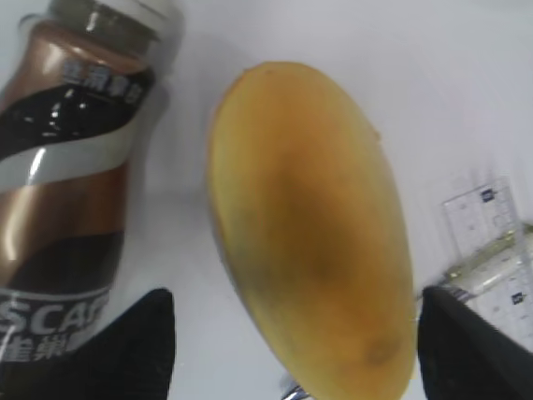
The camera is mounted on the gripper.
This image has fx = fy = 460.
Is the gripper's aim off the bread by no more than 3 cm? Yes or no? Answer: yes
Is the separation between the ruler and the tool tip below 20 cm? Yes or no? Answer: yes
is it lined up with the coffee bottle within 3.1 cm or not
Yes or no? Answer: no
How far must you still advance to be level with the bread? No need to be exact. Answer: Close to 1 cm.
